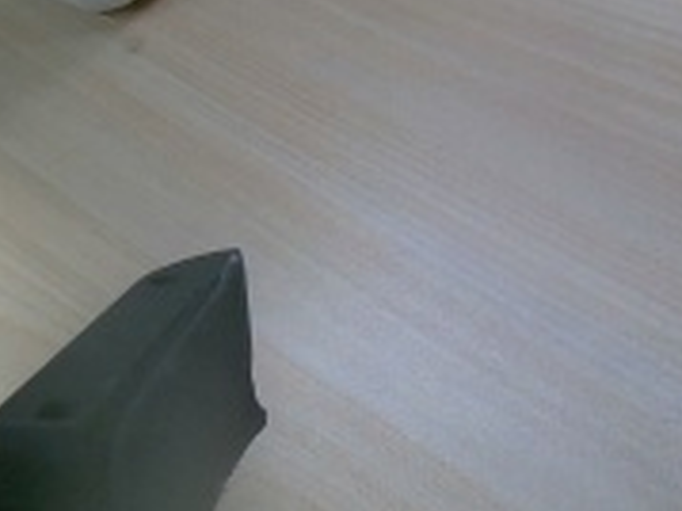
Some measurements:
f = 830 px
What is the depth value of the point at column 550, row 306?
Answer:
Estimated at 16.5 centimeters.
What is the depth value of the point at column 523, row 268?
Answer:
Estimated at 17.1 centimeters.
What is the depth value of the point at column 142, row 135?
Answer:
Estimated at 21.7 centimeters.
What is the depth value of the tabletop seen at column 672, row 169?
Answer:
Estimated at 17.1 centimeters.
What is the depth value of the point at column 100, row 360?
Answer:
Estimated at 7.7 centimeters.
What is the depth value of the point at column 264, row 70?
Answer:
Estimated at 21.6 centimeters.
